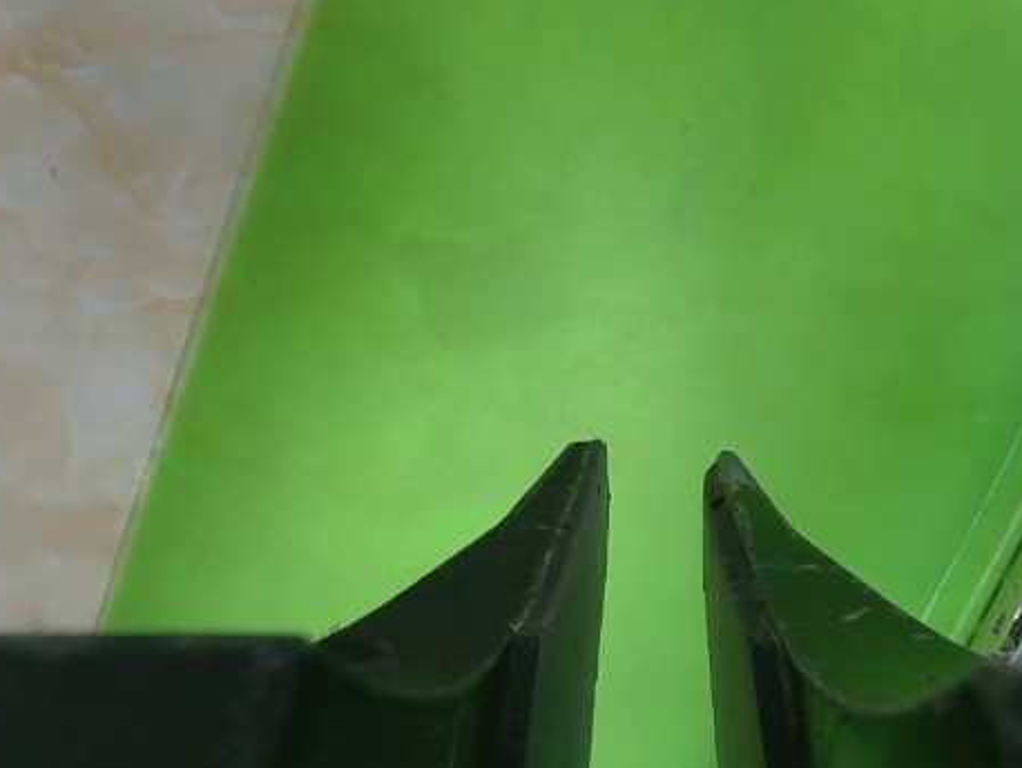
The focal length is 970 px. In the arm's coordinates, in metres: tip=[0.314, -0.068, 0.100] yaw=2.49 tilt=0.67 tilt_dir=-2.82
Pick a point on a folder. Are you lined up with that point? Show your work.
Folder: at (733, 173)
Spot straight below the gripper: (496, 324)
Offset right in the image ≈ 0.060 m
Offset up in the image ≈ 0.032 m
Image right, in the arm's axes = (cos(yaw), sin(yaw)) = (cos(2.49), sin(2.49)) = (-0.795, 0.606)
Image up, in the arm's axes = (-sin(yaw), cos(yaw)) = (-0.606, -0.795)
Move = offset right × image right + offset up × image up = 0.060 × (-0.795, 0.606) + 0.032 × (-0.606, -0.795) = (-0.067, 0.011) m
Target = tip + move = (0.314, -0.068) + (-0.067, 0.011) = (0.247, -0.057) m
Distance to move = √((-0.067)² + 0.011²) = 0.068 m
Lined up (within 0.02 m)? 0.068 ≥ 0.02, so no
